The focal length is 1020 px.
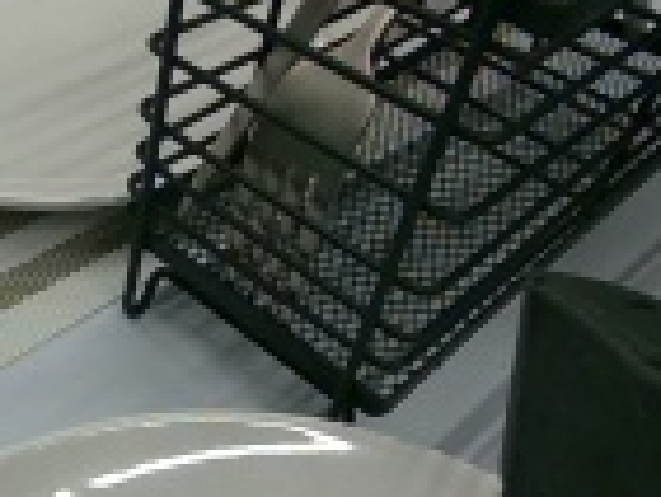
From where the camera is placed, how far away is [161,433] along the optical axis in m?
0.207

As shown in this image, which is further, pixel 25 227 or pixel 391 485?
pixel 25 227

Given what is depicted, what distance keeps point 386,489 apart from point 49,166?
13.9 centimetres

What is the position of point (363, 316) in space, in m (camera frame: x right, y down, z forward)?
(0.005, 0.014, 0.209)

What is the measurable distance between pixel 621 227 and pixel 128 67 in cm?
16.3

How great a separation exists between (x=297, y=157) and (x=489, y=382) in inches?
3.61

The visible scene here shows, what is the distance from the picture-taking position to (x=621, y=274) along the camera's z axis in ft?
1.062

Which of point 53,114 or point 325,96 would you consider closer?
point 325,96

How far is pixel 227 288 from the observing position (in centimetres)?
23.8

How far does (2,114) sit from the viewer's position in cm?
30.4

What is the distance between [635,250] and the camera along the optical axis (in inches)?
13.17

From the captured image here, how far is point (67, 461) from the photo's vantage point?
0.648 feet

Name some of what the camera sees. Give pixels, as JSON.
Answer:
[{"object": "basket", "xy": [480, 100]}]

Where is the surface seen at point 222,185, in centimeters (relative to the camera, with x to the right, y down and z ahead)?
(-2.7, -1.6, 25.2)

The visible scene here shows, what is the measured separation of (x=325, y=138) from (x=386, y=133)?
0.139 metres

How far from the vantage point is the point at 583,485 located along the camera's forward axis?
9.6 cm

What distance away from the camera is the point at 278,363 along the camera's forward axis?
26.3 cm

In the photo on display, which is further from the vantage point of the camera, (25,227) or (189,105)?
(189,105)
